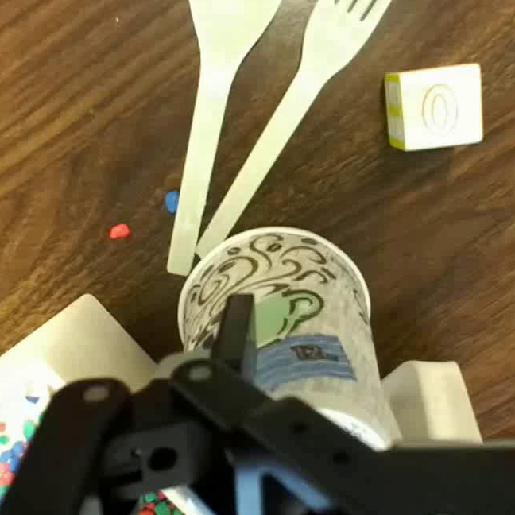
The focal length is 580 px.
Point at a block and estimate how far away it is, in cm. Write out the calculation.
Pixel: (441, 110)
Endpoints: (430, 68), (439, 148)
Span in the image = sqrt((439 - 430)^2 + (148 - 68)^2) = 81 px
Real span: about 2.9 cm
Depth = focal length * real span / span in the image = 580 * 2.9 / 81 = 20.8 cm
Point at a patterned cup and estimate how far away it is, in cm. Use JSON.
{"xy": [322, 324], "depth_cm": 19.1}
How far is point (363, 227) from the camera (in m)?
0.260
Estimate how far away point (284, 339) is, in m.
0.180
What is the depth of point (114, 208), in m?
0.249
